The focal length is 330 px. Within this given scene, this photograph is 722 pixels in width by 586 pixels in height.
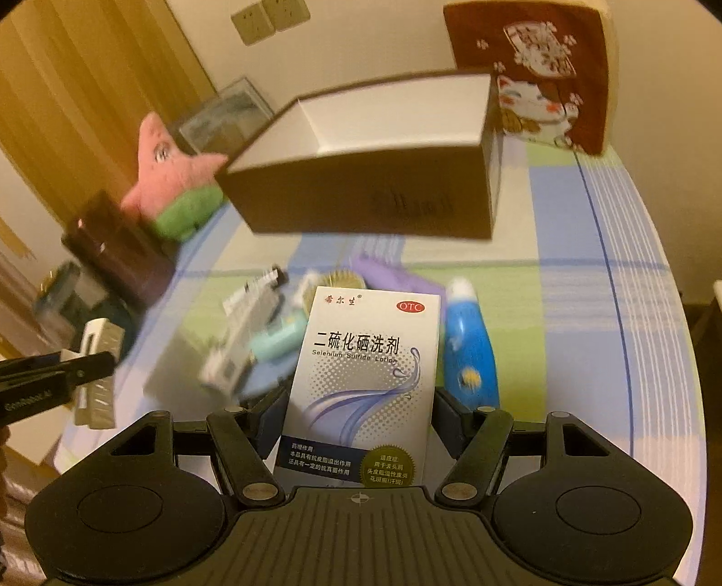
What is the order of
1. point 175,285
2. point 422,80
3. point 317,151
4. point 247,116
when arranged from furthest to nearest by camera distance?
point 247,116, point 317,151, point 175,285, point 422,80

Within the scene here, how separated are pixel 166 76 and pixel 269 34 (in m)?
0.240

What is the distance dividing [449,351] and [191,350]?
1.015 ft

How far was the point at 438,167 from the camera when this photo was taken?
29.0 cm

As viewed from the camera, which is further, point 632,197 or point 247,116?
point 247,116

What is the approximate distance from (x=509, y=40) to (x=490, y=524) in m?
0.503

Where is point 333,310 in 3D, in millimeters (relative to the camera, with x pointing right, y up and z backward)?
(-13, -8, -153)

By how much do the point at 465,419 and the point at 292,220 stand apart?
38.1cm

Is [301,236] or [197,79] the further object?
[197,79]

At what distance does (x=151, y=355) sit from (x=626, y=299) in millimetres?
570

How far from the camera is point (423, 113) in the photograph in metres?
0.480

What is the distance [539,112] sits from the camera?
15.19 inches

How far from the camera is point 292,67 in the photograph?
61.9 centimetres

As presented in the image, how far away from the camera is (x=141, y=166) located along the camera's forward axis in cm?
50.0

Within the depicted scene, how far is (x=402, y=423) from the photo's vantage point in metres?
0.119

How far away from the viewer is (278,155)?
515 mm

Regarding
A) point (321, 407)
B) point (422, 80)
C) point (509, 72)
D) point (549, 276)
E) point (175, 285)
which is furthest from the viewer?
point (175, 285)

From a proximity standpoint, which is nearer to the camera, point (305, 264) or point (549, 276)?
point (549, 276)

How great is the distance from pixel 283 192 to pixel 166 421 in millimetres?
353

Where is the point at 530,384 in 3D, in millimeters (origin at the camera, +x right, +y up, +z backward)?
(134, -70, -238)

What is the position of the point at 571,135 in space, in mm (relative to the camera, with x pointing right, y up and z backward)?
(295, 226, -377)

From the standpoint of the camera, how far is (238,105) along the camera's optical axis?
0.647 metres

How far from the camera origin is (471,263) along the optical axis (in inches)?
13.13
